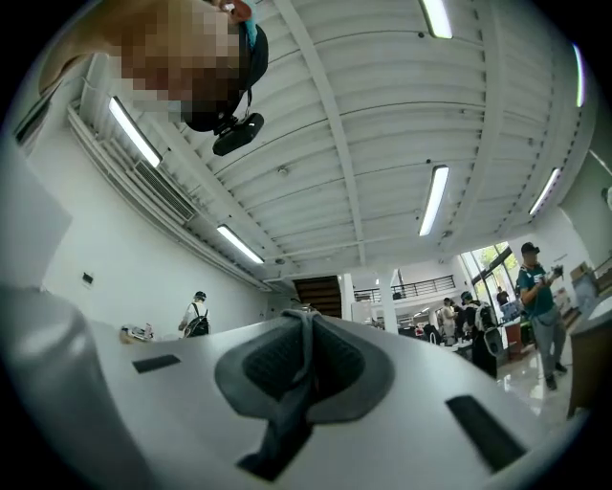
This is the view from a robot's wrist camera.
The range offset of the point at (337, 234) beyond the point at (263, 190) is 0.7m.
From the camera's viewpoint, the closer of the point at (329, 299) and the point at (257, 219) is the point at (257, 219).
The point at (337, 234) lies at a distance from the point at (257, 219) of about 1.5m.
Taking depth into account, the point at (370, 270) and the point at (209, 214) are 3.5m apart.
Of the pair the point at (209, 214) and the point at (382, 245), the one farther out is the point at (382, 245).
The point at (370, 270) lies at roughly 3.1m from the camera.
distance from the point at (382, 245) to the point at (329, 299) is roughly 2.2m
